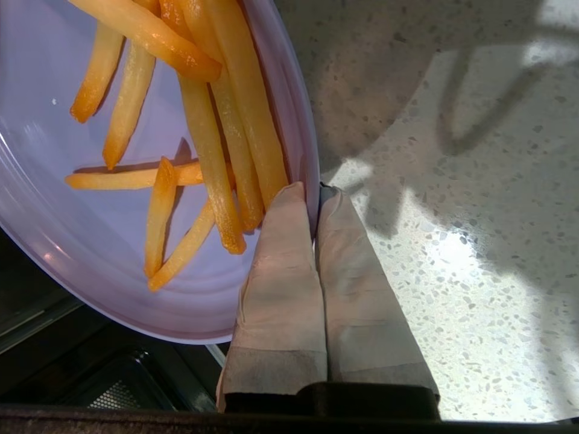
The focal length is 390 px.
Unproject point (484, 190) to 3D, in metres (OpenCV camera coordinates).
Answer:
(0.082, -0.011, 0.166)

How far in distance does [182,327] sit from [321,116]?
12.0 centimetres

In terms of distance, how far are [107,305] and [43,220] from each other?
59mm

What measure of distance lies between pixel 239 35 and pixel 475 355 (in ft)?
0.595

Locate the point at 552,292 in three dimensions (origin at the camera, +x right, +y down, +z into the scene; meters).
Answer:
(0.110, 0.031, 0.165)

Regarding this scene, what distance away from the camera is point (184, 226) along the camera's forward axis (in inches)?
6.94

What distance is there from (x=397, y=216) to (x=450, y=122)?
1.97 inches

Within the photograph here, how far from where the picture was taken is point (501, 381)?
19.3 centimetres

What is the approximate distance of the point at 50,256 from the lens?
0.201m

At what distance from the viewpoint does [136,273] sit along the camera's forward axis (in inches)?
7.84

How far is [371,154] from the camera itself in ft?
0.610

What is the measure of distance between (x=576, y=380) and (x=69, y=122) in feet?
0.870

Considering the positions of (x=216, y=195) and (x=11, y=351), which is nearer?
(x=216, y=195)

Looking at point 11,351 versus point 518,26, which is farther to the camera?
point 11,351

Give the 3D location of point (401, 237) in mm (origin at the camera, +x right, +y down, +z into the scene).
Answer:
(55, 10, 194)

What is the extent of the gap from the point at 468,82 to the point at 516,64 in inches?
0.65

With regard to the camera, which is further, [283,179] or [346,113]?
[346,113]

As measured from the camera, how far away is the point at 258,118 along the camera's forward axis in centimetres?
12.1

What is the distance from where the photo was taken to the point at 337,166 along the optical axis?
0.198 metres

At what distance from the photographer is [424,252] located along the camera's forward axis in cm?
19.0

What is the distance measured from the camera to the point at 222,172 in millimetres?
135
